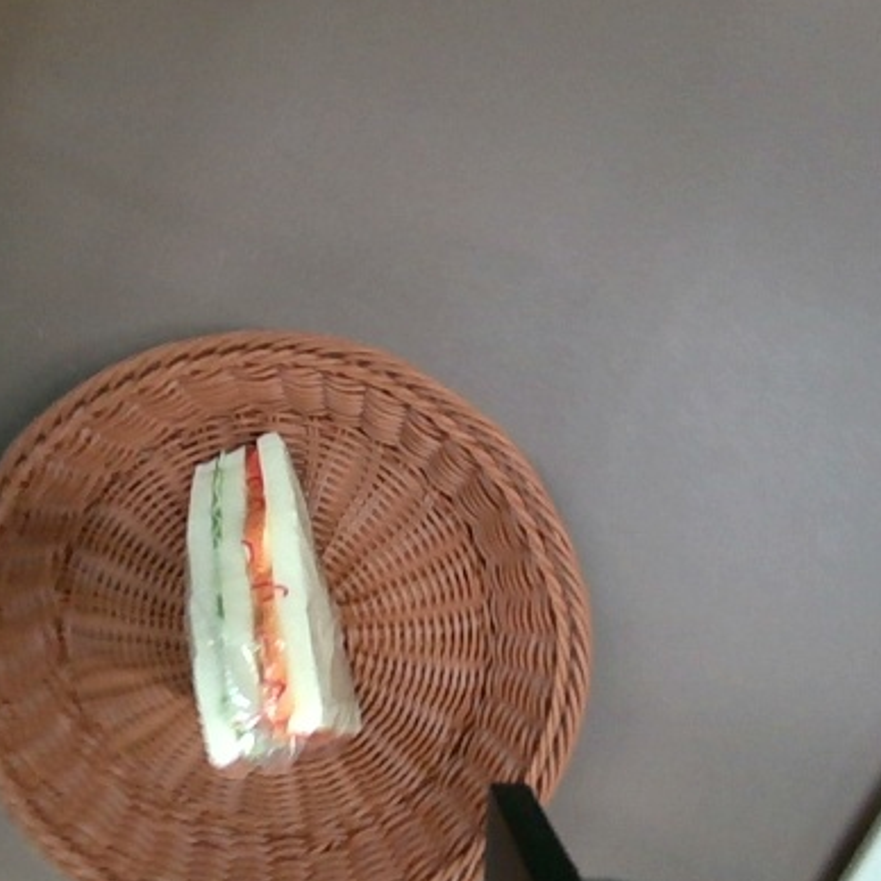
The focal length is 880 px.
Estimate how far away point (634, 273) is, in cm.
42.2
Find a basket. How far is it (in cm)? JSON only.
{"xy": [443, 543], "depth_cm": 42.9}
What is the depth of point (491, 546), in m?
0.421
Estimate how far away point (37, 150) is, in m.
0.422
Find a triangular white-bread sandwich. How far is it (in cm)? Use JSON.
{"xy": [273, 677], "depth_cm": 33.7}
